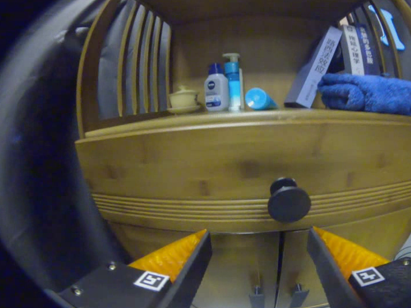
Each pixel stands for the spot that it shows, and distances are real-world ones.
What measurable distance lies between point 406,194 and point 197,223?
28.1cm

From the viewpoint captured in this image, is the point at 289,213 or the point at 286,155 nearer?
the point at 289,213

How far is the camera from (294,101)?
1.143ft

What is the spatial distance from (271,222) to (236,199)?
0.05 metres

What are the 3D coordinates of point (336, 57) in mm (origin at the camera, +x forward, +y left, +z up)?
(314, -287, 276)

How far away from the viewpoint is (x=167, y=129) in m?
0.19

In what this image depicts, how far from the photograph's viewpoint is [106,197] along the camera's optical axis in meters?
0.23

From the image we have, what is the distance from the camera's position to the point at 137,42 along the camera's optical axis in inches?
12.68

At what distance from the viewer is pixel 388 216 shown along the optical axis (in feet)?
0.48

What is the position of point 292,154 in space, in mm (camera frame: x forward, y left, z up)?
(165, -82, 0)

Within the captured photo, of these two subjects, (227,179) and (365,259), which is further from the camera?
(227,179)

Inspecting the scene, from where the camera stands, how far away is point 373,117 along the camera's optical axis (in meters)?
0.14

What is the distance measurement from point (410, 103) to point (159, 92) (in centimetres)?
51.2

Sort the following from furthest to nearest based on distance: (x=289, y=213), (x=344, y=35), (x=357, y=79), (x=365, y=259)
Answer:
(x=344, y=35) > (x=357, y=79) > (x=289, y=213) > (x=365, y=259)

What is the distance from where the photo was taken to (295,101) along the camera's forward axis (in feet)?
1.09

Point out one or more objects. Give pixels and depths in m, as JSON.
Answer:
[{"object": "folded blue towel", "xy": [379, 94], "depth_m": 0.133}, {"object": "counter", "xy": [255, 118], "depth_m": 0.171}, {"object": "shut bamboo-wood drawer", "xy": [209, 168], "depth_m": 0.188}]

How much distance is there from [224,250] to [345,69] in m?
0.46

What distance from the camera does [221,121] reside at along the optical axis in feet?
0.58
